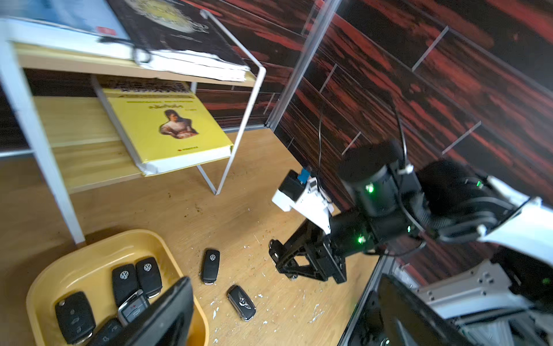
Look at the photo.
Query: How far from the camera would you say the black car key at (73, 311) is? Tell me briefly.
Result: It's roughly 29.7 cm from the lens.
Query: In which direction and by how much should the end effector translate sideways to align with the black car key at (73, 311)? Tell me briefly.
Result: Looks like 32.2 cm left.
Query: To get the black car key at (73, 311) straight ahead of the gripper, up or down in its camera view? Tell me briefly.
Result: It's down.
